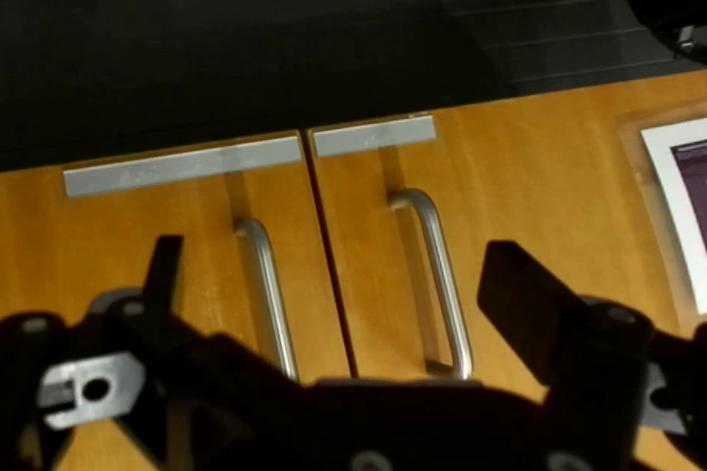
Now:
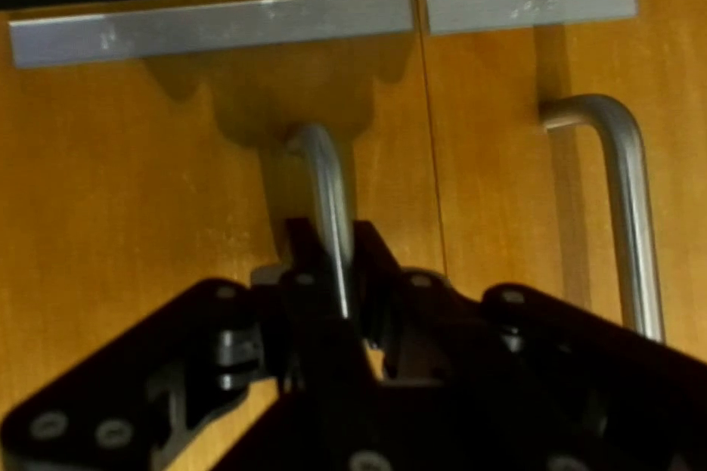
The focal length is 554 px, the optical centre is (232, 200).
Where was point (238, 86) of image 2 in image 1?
[204, 197]
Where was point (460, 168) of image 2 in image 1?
[344, 238]
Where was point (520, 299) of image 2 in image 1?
on the gripper
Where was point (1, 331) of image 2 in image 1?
hidden
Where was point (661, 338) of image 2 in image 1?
[462, 328]
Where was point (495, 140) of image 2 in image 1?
[363, 219]
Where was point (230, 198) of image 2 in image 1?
[204, 268]
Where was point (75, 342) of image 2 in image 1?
hidden
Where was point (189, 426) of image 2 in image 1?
on the gripper
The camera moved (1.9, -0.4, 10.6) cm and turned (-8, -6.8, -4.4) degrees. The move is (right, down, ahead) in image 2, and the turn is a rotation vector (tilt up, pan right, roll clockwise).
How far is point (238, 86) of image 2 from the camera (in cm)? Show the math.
In image 1: (204, 197)
Lens distortion: small
With the camera's turn undone = (204, 197) rotated by (8, 6.8, 4.4) degrees = (273, 119)
Parallax in x = 273 - 238 = 35 px
Pixels from centre = 273 - 232 = 41 px
Depth = (focal length * move right - pixels from centre * move ahead) / parallax = (554 * 1.9 - 41 * 10.6) / 35 = (1052.6 - 434.6) / 35 = 618 / 35 = 17.7 cm
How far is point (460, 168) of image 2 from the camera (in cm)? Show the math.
In image 1: (344, 238)
Lens distortion: small
With the camera's turn undone = (344, 238) rotated by (8, 6.8, 4.4) degrees = (414, 172)
Parallax in x = 414 - 460 = -46 px
Pixels from centre = 414 - 232 = 182 px
Depth = (focal length * move right - pixels from centre * move ahead) / parallax = (554 * 1.9 - 182 * 10.6) / (-46) = (1052.6 - 1929.2) / (-46) = -876.6 / (-46) = 19.1 cm
